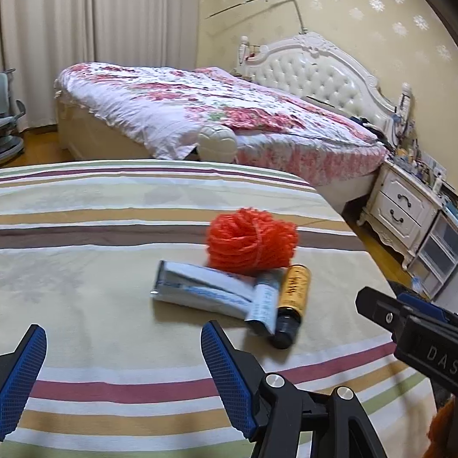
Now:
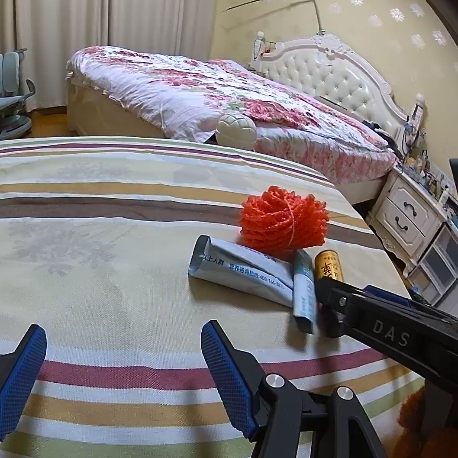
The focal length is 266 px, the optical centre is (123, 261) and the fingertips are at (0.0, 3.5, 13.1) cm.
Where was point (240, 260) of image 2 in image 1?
[199, 282]
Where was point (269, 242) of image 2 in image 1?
[233, 264]
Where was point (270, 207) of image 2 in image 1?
[237, 229]
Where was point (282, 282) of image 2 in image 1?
[244, 300]
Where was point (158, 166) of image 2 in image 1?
[130, 189]
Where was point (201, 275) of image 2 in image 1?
[161, 298]
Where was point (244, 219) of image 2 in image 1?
[211, 240]
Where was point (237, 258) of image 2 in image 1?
[195, 280]
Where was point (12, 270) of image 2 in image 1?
out of view
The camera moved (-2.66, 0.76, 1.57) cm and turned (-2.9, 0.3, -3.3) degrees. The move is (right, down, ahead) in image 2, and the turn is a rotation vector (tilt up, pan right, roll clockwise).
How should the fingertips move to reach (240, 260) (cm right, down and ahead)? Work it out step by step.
Same point in image 1: (199, 282)
Lens distortion: too large to triangulate
Depth by eye ≈ 15.1 cm
Right of the camera ≈ 7.2 cm
Down from the camera ≈ -0.1 cm
Offset = (right, down, depth) - fingertips = (7.2, -0.1, 15.1) - (0.0, 3.5, 13.1) = (7.2, -3.6, 2.0) cm
Between the fingers? no
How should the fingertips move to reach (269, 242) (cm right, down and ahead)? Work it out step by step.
Same point in image 1: (233, 264)
Lens distortion: too large to triangulate
Depth by eye ≈ 16.6 cm
Right of the camera ≈ 10.3 cm
Down from the camera ≈ -1.3 cm
Offset = (right, down, depth) - fingertips = (10.3, -1.3, 16.6) - (0.0, 3.5, 13.1) = (10.3, -4.8, 3.5) cm
Between the fingers? no
